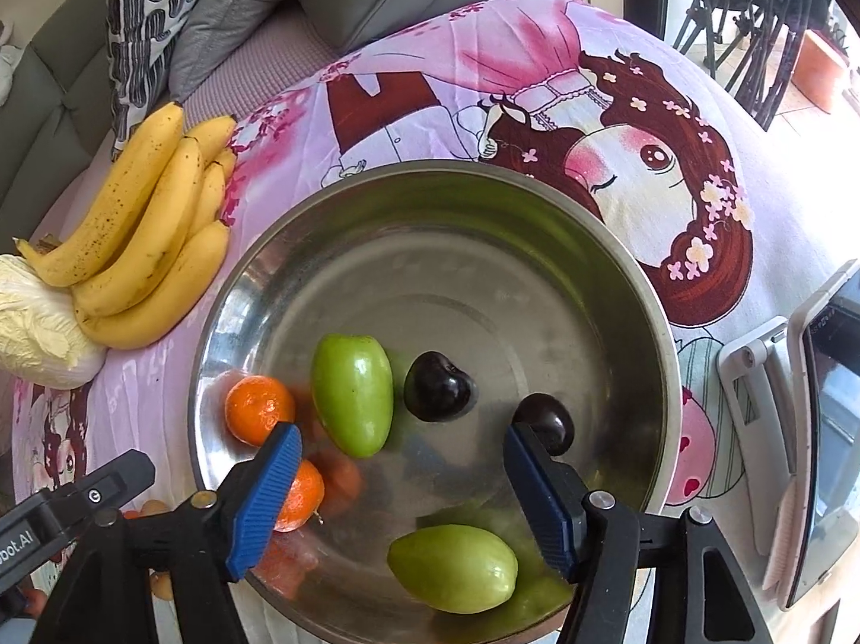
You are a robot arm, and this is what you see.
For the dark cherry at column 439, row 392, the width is 3.0 centimeters.
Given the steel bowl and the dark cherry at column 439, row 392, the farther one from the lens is the steel bowl.
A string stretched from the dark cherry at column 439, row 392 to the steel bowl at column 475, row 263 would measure 7.1 centimeters.
